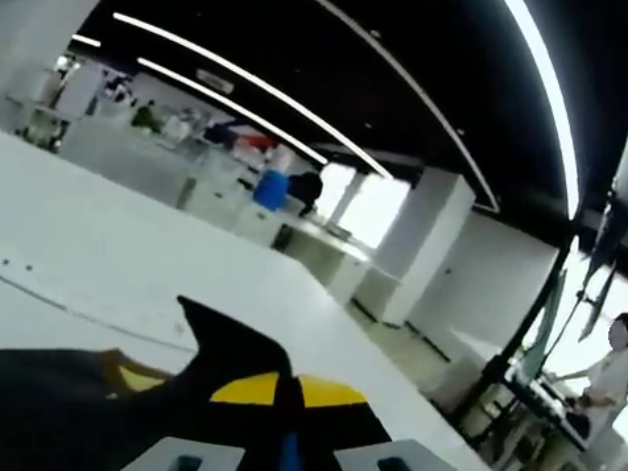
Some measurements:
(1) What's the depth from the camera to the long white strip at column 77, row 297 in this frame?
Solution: 0.22 m.
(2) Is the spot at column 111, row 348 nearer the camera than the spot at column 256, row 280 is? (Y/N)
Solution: Y.
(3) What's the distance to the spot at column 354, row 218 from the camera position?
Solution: 5.72 m.
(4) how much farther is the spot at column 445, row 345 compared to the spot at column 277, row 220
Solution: 1.60 m.
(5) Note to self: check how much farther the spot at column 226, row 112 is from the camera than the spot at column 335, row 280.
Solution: 2.92 m.
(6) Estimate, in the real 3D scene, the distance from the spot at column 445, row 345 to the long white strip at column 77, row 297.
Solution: 4.82 m.
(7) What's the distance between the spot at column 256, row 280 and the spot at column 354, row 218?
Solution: 5.21 m.
